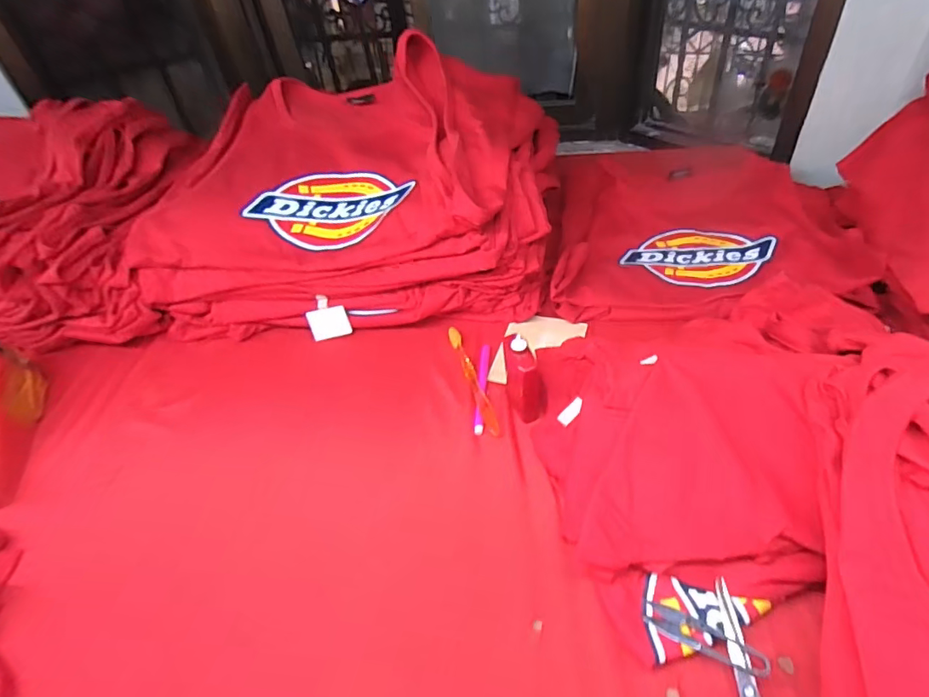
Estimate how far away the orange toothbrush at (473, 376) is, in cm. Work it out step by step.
Edge pixels: (449, 327), (495, 436)
True size across the view ≈ 14.9 cm
Size in pixels = √((495 - 449)² + (436 - 327)²) = 118 px
Focal length ≈ 500 px
Distance from the camera = focal length · true size / size in pixels = 500 · 14.9 / 118 = 63.1 cm
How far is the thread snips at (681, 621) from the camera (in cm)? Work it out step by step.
Edge pixels: (644, 613), (771, 668)
True size across the view ≈ 11.5 cm
Size in pixels = √((771 - 644)² + (668 - 613)²) = 138 px
Distance from the camera = focal length · true size / size in pixels = 500 · 11.5 / 138 = 41.7 cm
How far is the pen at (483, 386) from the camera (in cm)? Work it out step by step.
Edge pixels: (485, 344), (477, 435)
True size across the view ≈ 11.4 cm
Size in pixels = √((485 - 477)² + (435 - 344)²) = 91 px
Distance from the camera = focal length · true size / size in pixels = 500 · 11.4 / 91 = 62.6 cm
